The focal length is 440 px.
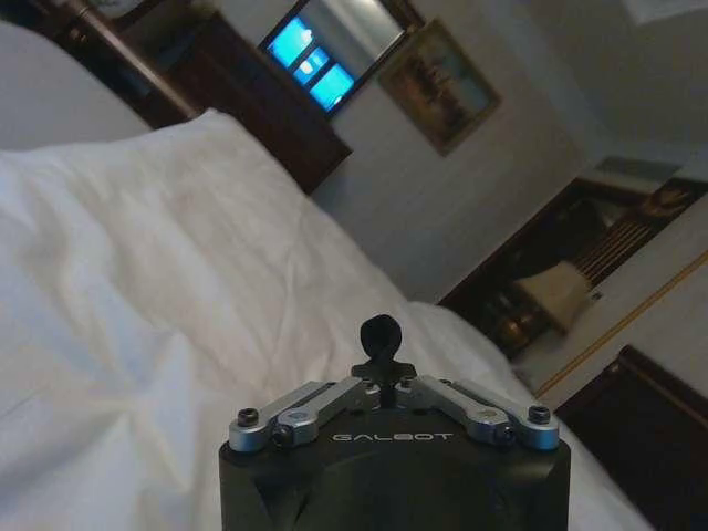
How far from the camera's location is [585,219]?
11.338 feet

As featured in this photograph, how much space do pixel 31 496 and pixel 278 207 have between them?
768 mm

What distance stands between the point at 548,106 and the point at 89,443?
3.913 metres

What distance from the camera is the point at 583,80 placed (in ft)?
10.684

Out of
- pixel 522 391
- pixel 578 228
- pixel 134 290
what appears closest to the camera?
pixel 134 290

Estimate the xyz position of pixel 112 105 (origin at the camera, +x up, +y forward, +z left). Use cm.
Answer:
(46.7, 121.8, 68.6)

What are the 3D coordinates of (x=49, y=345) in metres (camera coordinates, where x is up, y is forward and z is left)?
(-0.042, 0.242, 0.171)

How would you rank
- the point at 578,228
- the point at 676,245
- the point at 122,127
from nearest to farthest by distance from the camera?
the point at 122,127, the point at 676,245, the point at 578,228

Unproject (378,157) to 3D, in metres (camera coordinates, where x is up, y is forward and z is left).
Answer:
(0.896, 3.440, -0.179)

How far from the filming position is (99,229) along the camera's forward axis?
356 millimetres

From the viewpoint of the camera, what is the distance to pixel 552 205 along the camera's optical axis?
366.7 cm

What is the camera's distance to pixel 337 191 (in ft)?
11.463

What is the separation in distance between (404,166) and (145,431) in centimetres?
340.8

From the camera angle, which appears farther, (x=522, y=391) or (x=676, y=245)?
(x=676, y=245)

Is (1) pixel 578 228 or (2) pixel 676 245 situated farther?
(1) pixel 578 228

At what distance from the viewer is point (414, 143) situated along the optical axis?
11.265 ft

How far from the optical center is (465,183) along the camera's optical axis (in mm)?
3601

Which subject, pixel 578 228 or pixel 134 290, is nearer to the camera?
pixel 134 290

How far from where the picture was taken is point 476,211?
369.6 centimetres

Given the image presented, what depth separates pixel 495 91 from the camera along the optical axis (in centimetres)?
337.3

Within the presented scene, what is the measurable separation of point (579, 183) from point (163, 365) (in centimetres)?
393.1

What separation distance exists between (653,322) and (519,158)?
1.803 m

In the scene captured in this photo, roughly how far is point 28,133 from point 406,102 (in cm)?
293.6
